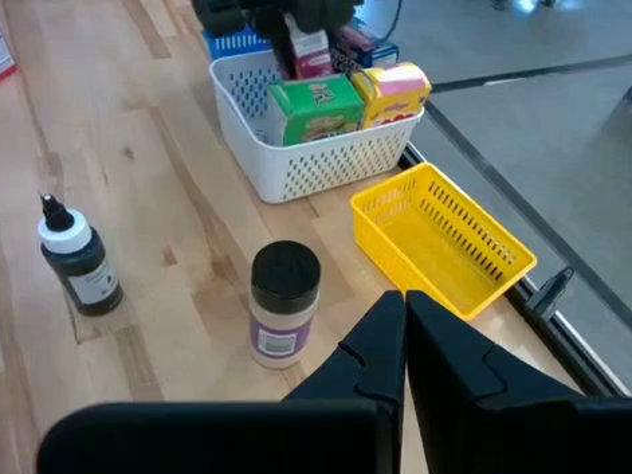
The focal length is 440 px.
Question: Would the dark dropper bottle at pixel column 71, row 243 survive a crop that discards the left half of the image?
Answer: no

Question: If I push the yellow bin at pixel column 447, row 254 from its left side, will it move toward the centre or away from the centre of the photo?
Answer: away from the centre

